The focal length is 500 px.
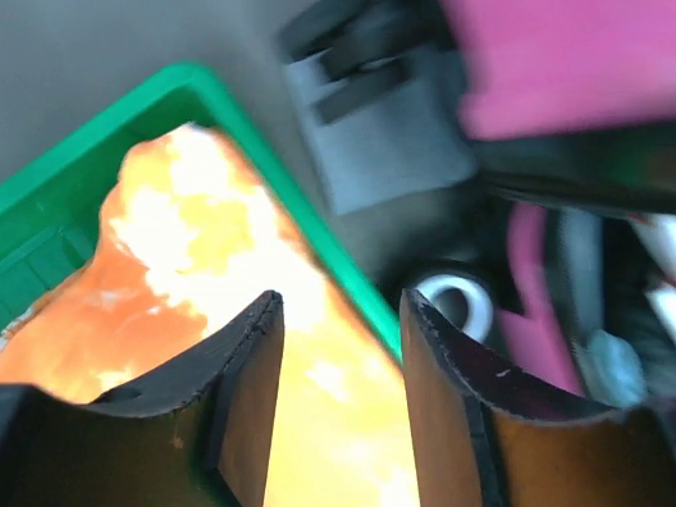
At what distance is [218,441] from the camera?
0.08 m

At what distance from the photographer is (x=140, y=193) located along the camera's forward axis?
0.768 feet

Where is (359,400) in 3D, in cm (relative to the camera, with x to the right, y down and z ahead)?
(1.1, 7.9, 27.3)

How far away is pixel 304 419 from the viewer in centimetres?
27.4

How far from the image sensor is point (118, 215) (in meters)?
0.24

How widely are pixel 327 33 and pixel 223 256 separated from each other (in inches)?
4.81

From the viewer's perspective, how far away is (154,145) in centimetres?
23.5

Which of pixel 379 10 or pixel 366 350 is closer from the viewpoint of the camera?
pixel 379 10

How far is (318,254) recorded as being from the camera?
258mm

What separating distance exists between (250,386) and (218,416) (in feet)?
0.08

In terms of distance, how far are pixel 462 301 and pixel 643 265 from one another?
0.09m

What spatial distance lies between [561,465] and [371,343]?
0.729 ft

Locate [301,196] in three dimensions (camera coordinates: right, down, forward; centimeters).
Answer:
(-1.9, -2.9, 25.4)

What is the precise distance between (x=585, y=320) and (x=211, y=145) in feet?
0.63

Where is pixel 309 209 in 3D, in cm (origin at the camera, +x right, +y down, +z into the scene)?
(-1.5, -2.3, 25.6)

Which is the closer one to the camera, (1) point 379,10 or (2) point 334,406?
(1) point 379,10

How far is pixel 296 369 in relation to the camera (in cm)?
26.8

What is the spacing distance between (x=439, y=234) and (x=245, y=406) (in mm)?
235

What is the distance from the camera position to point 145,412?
0.200 ft

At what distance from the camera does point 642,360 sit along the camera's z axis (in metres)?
0.23

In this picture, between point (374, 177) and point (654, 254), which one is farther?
point (374, 177)
